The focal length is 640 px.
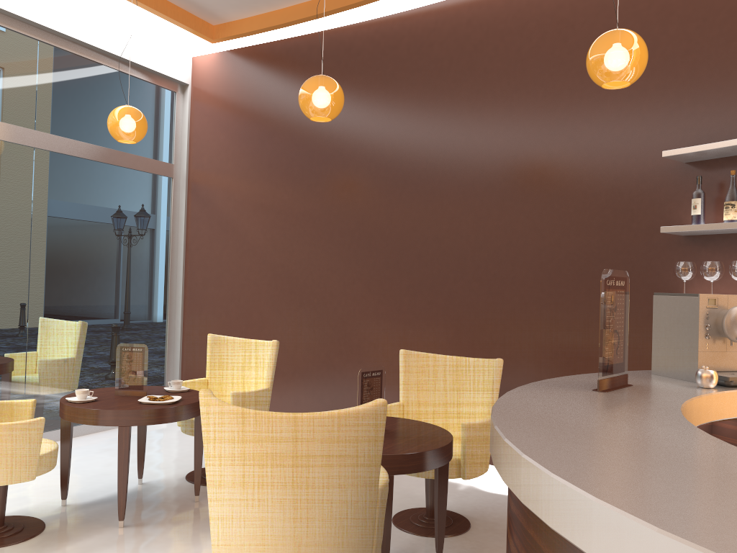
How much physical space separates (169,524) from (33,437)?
3.06ft

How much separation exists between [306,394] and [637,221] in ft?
10.8

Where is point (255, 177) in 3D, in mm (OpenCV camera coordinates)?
(-1113, -978, 6308)

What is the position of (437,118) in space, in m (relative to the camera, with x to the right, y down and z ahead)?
(0.57, -1.30, 5.26)

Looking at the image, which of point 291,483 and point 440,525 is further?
point 440,525

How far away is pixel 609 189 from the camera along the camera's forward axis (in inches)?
168

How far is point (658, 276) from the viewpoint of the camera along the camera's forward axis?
4005 millimetres

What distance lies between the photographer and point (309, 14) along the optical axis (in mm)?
5781

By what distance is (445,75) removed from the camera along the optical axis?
5224 millimetres

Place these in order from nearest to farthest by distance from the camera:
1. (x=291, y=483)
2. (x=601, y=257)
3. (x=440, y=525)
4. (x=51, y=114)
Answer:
(x=291, y=483)
(x=440, y=525)
(x=601, y=257)
(x=51, y=114)

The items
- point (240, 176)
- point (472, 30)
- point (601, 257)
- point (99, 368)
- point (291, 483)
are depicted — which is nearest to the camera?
point (291, 483)

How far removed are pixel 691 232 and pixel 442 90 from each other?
2.36 m

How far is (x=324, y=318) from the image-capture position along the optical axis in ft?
19.2

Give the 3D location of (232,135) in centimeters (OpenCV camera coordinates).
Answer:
(-138, -143, 647)

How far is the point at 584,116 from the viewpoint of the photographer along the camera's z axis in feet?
14.5

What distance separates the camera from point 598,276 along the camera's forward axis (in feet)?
14.2

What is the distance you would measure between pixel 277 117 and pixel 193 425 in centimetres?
314

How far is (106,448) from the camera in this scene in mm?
5375

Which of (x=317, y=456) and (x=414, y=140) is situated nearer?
(x=317, y=456)

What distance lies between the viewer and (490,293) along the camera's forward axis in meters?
4.91

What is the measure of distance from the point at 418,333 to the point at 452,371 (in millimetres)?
1106

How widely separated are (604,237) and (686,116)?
888 millimetres

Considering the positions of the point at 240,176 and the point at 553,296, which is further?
the point at 240,176
